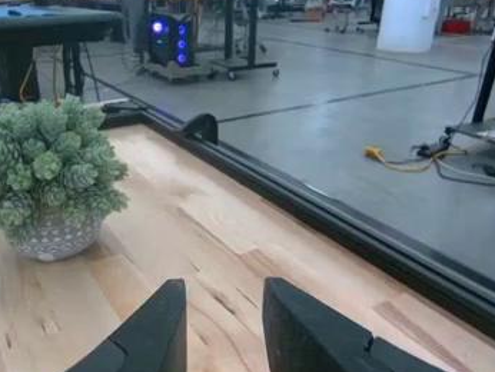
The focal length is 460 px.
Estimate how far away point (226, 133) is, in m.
2.98
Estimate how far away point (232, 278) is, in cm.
40.6
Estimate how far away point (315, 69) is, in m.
4.27
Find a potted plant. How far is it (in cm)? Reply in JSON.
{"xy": [33, 169], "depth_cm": 35.4}
